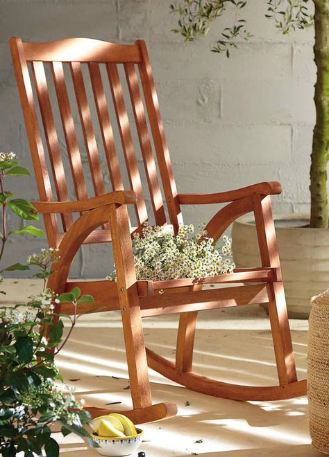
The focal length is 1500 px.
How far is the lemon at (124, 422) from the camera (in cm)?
367.5
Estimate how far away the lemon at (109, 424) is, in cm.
367.6
